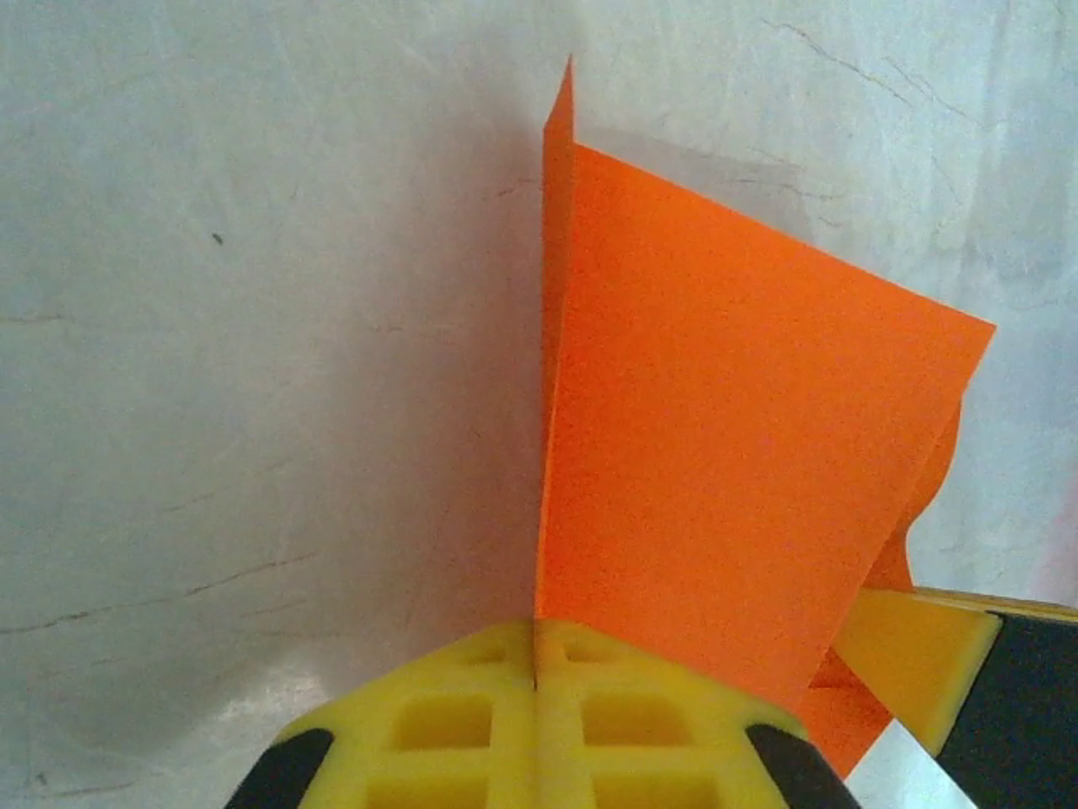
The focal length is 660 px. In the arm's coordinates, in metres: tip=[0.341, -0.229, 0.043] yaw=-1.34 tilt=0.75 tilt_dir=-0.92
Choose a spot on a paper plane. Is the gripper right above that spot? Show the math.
Paper plane: pixel (725, 472)
Going straight down, the gripper lands at: (445, 601)
Gap right in the picture ≈ 0.064 m
Gap up in the picture ≈ 0.013 m
Picture right, in the arm's axes = (cos(yaw), sin(yaw)) = (cos(-1.34), sin(-1.34)) = (0.229, -0.973)
Picture up, in the arm's axes = (-sin(yaw), cos(yaw)) = (0.973, 0.229)
Move = gap right × picture right + gap up × picture up = 0.064 × (0.229, -0.973) + 0.013 × (0.973, 0.229) = (0.027, -0.059) m
Target = tip + move = (0.341, -0.229) + (0.027, -0.059) = (0.368, -0.288) m
Distance to move = √(0.027² + (-0.059)²) = 0.065 m
Lined up (within 0.02 m)? 0.065 ≥ 0.02, so no
